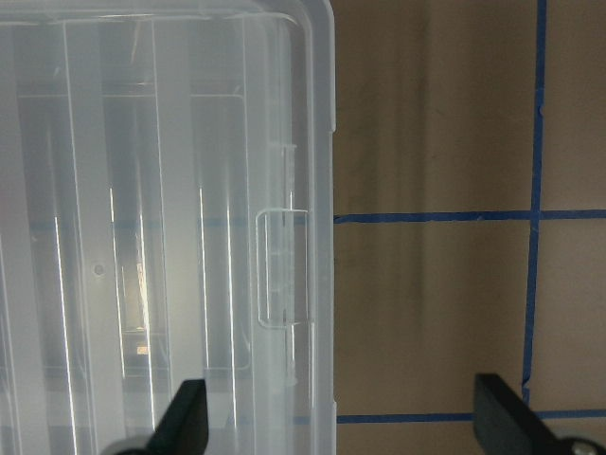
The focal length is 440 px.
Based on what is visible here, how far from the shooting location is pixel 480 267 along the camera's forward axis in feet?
1.636

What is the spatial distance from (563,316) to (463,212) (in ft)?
0.563

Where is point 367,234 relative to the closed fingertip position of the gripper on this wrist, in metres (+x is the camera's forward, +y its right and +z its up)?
(0.334, 0.056, 0.049)

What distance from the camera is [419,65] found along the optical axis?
18.50 inches

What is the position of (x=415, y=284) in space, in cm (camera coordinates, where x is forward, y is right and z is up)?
(50.1, 12.2, -6.9)

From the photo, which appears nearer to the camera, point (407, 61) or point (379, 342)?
point (407, 61)

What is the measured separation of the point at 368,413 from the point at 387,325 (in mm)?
111

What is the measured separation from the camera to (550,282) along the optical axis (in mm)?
501

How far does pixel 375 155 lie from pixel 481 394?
36.7 centimetres

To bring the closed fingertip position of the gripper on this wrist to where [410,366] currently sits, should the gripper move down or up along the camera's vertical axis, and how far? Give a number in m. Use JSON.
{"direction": "down", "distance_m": 0.106}

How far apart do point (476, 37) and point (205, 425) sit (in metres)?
0.468

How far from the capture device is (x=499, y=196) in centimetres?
48.8

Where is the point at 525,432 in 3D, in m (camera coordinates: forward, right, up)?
(0.112, 0.056, -0.053)

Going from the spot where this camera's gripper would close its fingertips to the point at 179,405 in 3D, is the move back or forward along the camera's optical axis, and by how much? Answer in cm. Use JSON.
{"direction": "back", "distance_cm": 3.3}

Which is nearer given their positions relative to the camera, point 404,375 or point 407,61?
point 407,61

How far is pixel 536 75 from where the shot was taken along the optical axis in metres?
0.471

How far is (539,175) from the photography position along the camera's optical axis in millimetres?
485

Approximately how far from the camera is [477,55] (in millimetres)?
469

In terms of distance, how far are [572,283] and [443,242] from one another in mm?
158

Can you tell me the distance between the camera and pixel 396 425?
0.523 meters

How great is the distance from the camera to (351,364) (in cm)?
51.2

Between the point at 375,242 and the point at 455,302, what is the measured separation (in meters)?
0.118

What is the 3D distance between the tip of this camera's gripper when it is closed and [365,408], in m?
0.397

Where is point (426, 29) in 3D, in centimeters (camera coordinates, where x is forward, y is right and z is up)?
(46.5, 12.5, 20.7)
